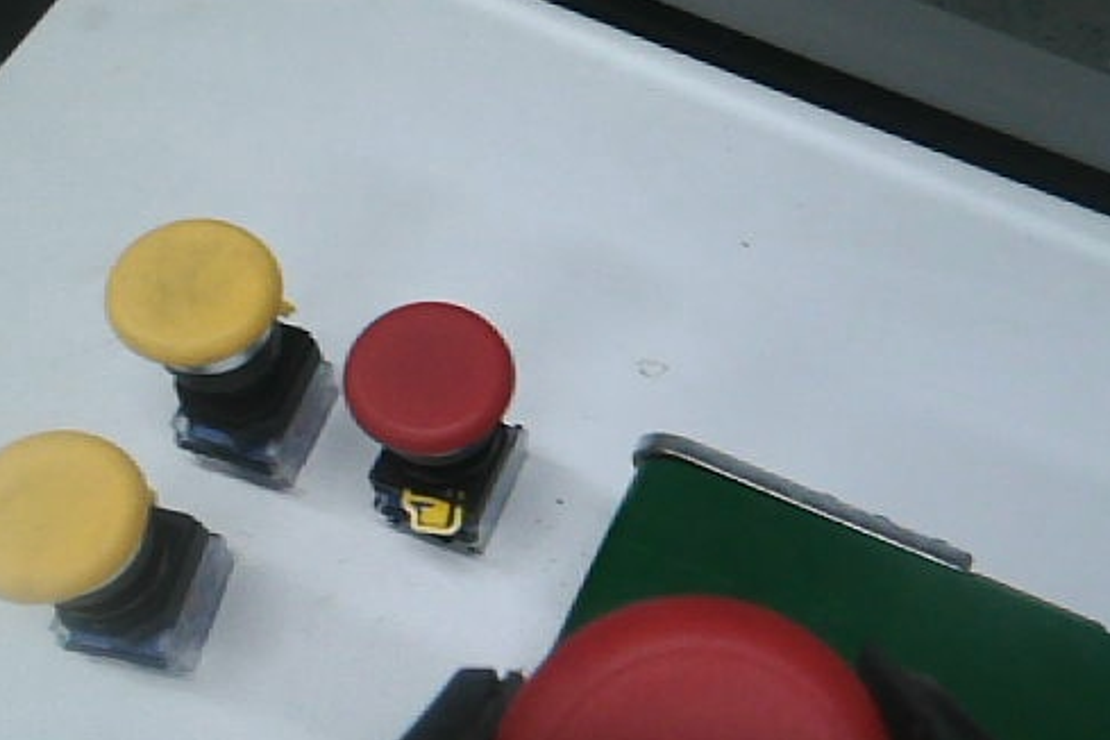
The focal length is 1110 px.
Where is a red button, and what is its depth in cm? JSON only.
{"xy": [427, 368], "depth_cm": 25.1}
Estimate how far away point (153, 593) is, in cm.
26.2
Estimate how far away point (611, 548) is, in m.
0.25
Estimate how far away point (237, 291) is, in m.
0.25
